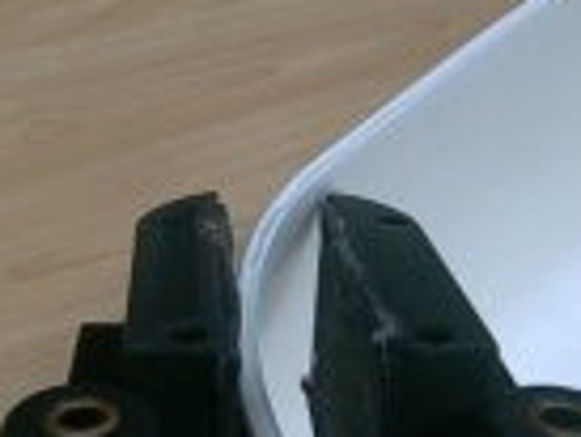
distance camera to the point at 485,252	227mm
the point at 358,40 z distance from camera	406mm
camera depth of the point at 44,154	311mm
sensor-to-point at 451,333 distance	79mm
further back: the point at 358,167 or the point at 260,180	the point at 260,180
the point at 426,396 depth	78mm
